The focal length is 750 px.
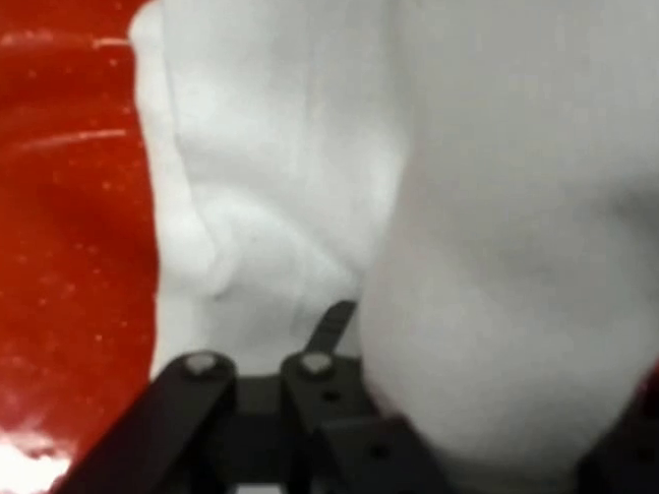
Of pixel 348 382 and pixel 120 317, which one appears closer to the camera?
pixel 348 382

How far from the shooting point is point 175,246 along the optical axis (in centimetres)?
15.5

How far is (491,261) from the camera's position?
10.3cm

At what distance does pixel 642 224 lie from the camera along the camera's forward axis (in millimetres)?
94

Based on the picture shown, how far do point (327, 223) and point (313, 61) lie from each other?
0.102 ft

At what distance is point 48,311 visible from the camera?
0.517ft

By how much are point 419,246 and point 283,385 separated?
33mm

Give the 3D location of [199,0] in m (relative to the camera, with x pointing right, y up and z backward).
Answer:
(-0.025, 0.047, -0.141)

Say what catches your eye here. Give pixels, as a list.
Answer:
- white cloth (545, 135)

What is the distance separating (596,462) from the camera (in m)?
0.102

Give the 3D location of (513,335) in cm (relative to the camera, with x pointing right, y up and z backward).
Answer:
(2.5, -1.2, -10.3)

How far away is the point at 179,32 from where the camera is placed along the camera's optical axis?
143 mm

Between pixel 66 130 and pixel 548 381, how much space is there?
4.41 inches

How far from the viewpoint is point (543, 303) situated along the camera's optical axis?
10.2cm

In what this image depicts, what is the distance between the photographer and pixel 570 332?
10.2 centimetres

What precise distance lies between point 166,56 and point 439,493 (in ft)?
0.318

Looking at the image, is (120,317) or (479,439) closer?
(479,439)

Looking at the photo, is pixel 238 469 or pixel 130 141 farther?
pixel 130 141
